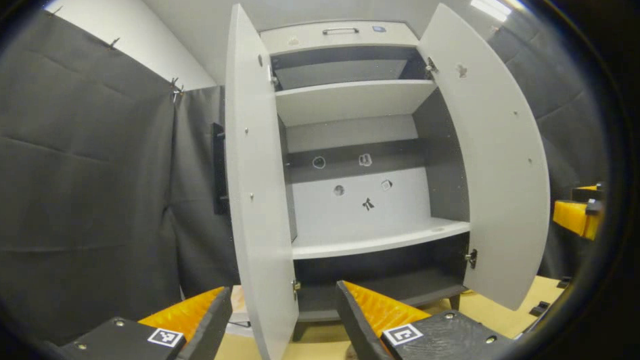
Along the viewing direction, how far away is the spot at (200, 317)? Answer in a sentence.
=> In camera coordinates, the spot at (200, 317) has a depth of 9.3 cm.
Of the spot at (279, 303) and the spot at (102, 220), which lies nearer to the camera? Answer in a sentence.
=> Between the spot at (279, 303) and the spot at (102, 220), the lens is nearest to the spot at (279, 303).
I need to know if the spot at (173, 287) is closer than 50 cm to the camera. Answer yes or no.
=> no
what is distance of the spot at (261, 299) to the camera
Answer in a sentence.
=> From the lens, the spot at (261, 299) is about 25.5 cm away.
